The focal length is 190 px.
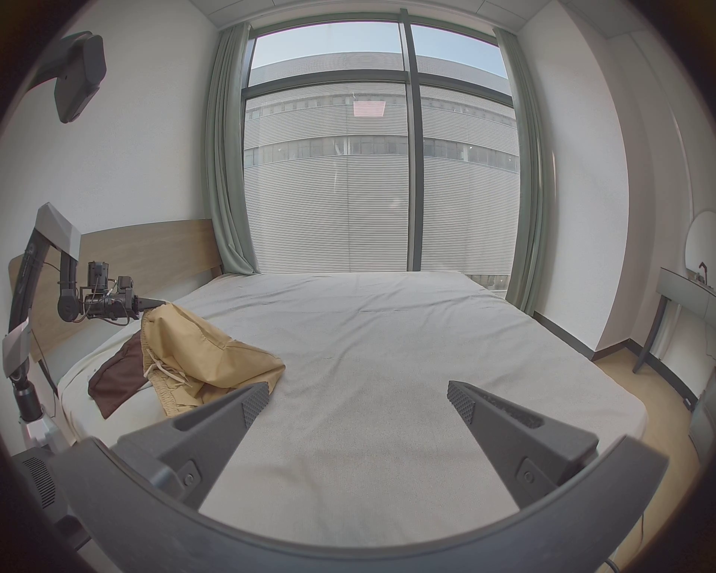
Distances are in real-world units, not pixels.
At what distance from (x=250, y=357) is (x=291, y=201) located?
54.10 inches

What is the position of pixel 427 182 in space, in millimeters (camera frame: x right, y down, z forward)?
(530, -782, 1308)

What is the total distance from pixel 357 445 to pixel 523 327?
0.754 meters

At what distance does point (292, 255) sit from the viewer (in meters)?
1.566

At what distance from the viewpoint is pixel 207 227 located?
1249 millimetres

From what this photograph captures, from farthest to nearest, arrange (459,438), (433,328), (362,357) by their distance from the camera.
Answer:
1. (433,328)
2. (362,357)
3. (459,438)

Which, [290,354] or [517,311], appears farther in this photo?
[517,311]

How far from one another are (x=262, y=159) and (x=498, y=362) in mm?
1955

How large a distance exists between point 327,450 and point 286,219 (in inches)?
61.57

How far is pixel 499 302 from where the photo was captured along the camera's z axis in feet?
2.828

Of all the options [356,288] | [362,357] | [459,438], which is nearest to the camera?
[459,438]

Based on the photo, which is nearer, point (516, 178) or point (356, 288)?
point (356, 288)

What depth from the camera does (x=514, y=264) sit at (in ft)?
4.436

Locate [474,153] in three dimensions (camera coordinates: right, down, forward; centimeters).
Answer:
(94.2, -107.2, 121.9)

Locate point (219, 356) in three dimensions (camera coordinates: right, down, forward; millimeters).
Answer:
(-330, 167, 384)

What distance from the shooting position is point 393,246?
1553 millimetres

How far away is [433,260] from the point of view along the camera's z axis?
147.8 centimetres

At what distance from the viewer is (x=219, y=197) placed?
119.3cm

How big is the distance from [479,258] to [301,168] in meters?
1.648

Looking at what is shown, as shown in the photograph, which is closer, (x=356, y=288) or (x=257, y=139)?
(x=356, y=288)

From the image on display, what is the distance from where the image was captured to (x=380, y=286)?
111.8 cm

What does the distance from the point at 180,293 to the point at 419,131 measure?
204.3cm

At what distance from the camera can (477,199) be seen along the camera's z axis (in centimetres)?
132.7
